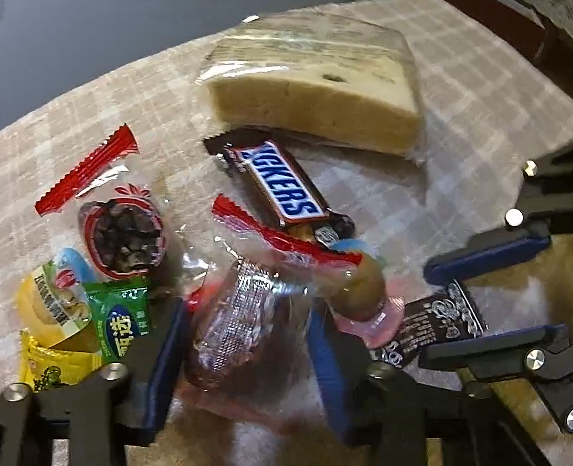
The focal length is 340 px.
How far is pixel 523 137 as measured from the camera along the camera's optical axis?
20.7 cm

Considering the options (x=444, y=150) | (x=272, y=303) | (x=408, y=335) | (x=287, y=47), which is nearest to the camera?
(x=272, y=303)

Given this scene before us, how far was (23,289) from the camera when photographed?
11.4 cm

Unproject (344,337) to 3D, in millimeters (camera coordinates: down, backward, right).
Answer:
(30, -95, 17)

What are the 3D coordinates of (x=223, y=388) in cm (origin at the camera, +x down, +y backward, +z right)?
(4.9, -9.7, -1.9)

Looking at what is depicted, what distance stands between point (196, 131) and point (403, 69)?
0.120 m

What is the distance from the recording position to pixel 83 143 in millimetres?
171

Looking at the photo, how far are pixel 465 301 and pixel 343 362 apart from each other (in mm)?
83

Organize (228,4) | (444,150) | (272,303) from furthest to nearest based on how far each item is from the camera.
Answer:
(228,4), (444,150), (272,303)

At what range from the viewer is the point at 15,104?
18.25 inches

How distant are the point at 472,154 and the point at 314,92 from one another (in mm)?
117

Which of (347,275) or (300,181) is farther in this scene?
(300,181)

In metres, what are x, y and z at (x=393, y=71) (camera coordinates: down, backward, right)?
(-0.082, -0.155, 0.057)

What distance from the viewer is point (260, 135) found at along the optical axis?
0.524 feet

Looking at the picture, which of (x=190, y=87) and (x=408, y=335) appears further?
(x=190, y=87)

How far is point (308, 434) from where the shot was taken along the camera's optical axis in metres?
0.113

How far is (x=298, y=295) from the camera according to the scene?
108mm

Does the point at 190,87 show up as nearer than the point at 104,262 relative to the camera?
No

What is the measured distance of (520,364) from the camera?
9.1 centimetres

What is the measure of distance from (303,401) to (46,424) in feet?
0.295

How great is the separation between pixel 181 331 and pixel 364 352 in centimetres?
5.4

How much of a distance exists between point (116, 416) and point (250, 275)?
6.2 cm

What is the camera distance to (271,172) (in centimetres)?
14.7
